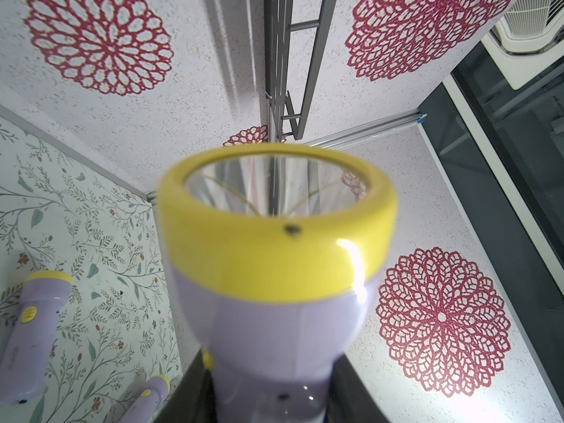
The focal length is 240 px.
How far is the spot at 461,227 from me, looking through this camera?
753 mm
Say whether the spot at 332,131 is located less than 300 mm from the camera that shot this. (yes/no)
no
The spot at 399,249 vs the spot at 315,99: is the first one farther from the camera? (yes/no)
yes
Please report the distance between the lens and the spot at 547,66.
1193 mm
which of the spot at 220,65 and the spot at 173,368 does the camera see from farther away
the spot at 173,368
Distance, the spot at 547,66 to the spot at 399,249?
1288 mm
